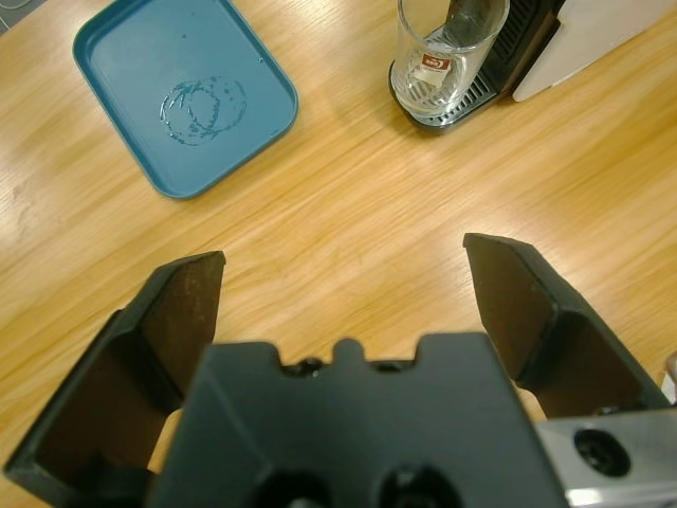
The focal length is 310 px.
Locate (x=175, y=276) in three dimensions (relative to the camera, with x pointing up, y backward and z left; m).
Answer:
(-0.001, -0.089, 0.049)

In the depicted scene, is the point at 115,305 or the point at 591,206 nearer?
the point at 591,206

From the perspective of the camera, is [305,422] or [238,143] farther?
[238,143]

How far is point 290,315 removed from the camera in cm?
30.4

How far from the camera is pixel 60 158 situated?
32.7cm

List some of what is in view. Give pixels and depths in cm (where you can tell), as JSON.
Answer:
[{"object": "teal tray", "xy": [127, 64], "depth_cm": 32.9}, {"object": "glass", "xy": [443, 52]}]

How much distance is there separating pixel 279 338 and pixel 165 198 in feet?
0.601

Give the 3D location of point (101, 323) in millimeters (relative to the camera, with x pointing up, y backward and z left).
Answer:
(-49, -314, 246)

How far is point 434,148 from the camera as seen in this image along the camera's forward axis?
11.98 inches

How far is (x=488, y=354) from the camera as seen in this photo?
0.054 metres

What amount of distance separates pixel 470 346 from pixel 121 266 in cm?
36.2

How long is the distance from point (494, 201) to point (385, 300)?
0.139 m

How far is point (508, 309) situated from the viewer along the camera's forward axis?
0.092 metres

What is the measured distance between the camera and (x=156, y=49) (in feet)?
1.074

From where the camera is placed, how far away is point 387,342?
296 millimetres

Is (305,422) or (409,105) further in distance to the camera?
(409,105)

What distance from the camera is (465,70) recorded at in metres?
0.225

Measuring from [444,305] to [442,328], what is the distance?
22 millimetres
